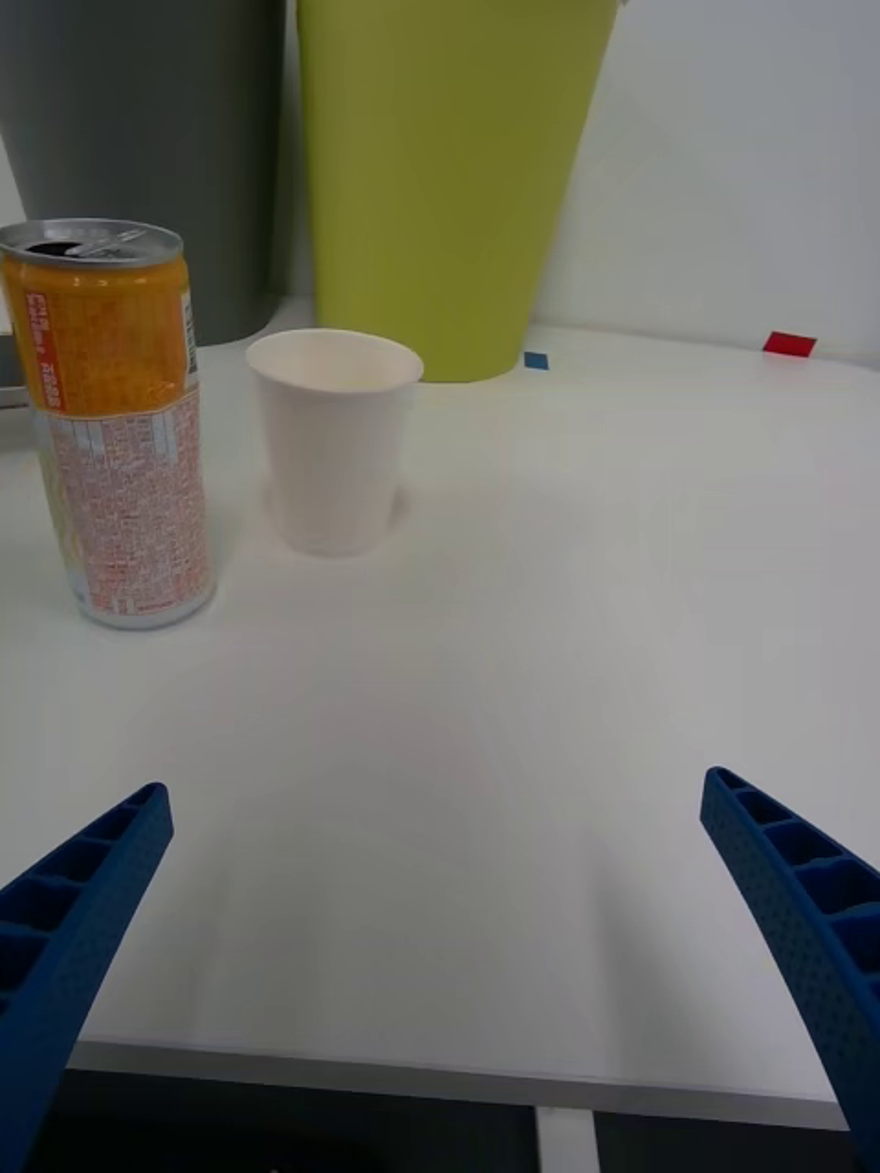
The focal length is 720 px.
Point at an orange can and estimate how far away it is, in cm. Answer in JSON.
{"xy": [112, 420], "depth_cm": 21.9}
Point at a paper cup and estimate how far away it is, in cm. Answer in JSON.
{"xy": [336, 440], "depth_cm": 28.0}
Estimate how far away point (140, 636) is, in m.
0.27
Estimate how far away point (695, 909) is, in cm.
20.6
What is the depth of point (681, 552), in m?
0.36
